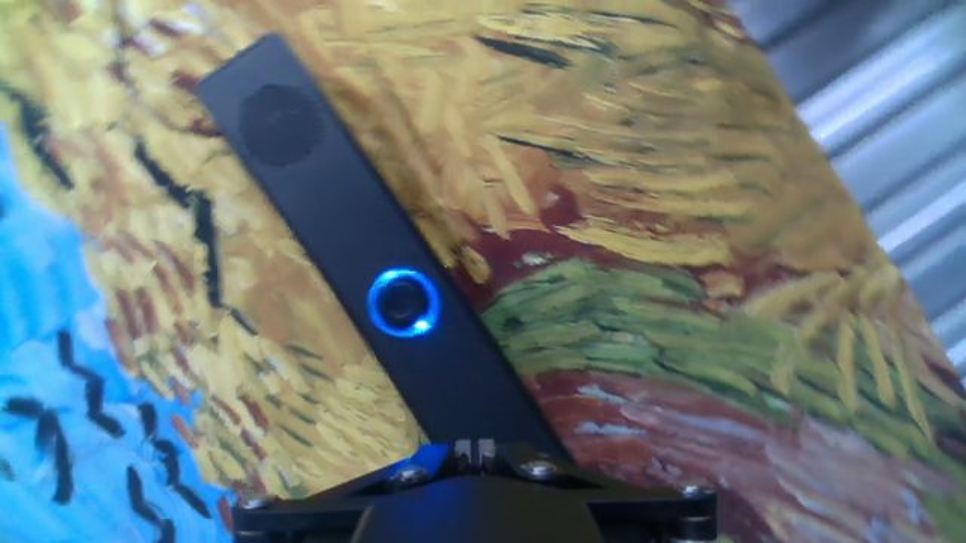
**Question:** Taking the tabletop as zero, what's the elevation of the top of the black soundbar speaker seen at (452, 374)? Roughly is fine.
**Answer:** 6 centimetres.

